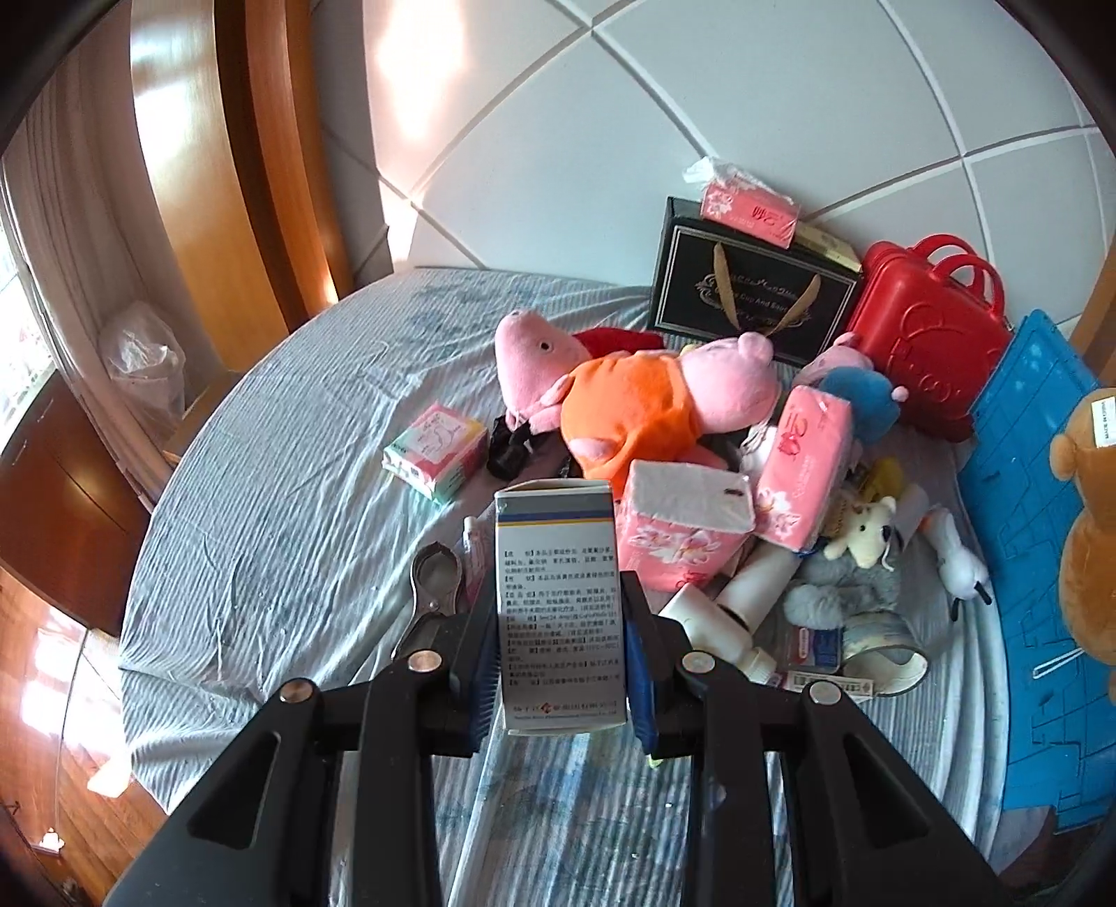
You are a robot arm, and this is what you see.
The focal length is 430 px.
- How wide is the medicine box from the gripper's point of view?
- 3.0 cm
